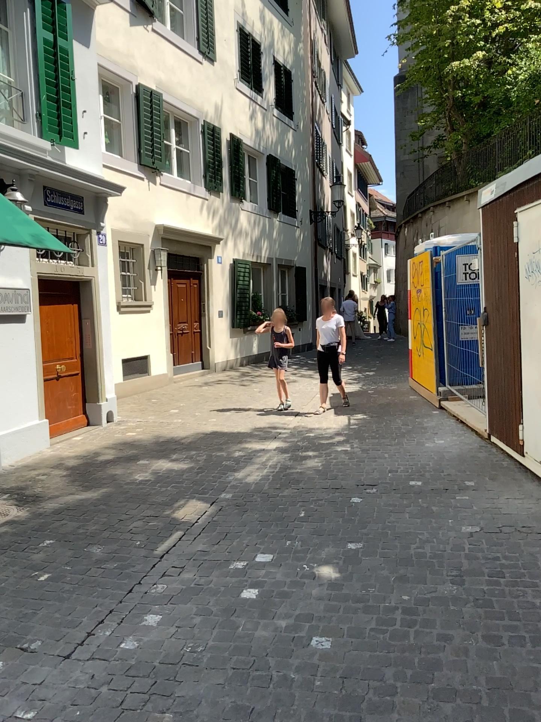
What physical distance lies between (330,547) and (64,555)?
1.68 m

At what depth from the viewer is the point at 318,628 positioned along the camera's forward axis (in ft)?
9.35

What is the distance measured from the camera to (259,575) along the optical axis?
11.3 feet

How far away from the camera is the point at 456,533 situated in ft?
12.7

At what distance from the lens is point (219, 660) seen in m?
2.65

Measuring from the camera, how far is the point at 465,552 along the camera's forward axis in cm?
357

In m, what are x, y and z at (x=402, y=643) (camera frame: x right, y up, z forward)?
(0.59, -1.27, 2.69)

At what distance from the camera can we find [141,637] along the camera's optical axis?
2873 millimetres

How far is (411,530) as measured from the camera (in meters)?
3.94

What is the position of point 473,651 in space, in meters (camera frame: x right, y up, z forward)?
(0.87, -1.26, 2.59)

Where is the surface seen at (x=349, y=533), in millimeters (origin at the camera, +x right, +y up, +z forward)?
(513, -1148, 3969)

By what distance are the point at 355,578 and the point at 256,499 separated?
1.55 meters

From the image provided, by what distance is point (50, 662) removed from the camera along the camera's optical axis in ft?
8.90

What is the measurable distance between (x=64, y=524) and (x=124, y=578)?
41.7 inches

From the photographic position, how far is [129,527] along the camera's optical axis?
4273mm
